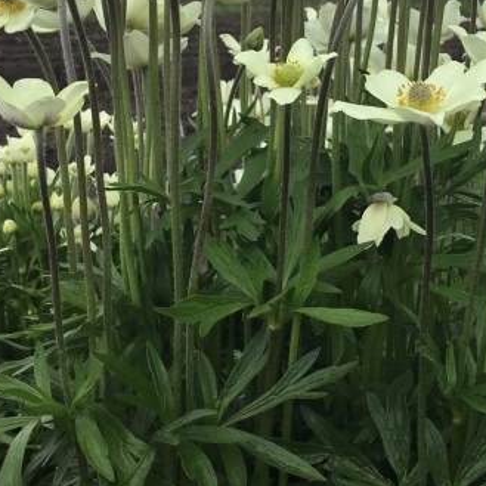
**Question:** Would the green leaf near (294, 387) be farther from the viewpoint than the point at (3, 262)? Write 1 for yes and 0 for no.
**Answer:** 0

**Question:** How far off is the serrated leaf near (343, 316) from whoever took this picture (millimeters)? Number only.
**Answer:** 591

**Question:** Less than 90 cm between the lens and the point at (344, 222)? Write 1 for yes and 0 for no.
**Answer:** 1

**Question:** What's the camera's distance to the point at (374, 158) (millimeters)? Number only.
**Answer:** 684

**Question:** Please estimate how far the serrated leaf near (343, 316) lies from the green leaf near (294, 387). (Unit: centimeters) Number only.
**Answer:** 3.9

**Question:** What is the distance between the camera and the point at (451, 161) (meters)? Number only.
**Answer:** 0.695

